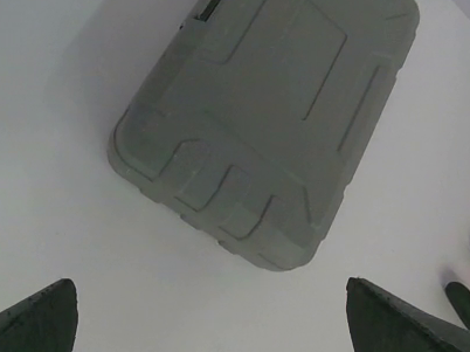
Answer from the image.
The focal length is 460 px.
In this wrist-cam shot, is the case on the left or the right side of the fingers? Right
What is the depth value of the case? 222 millimeters
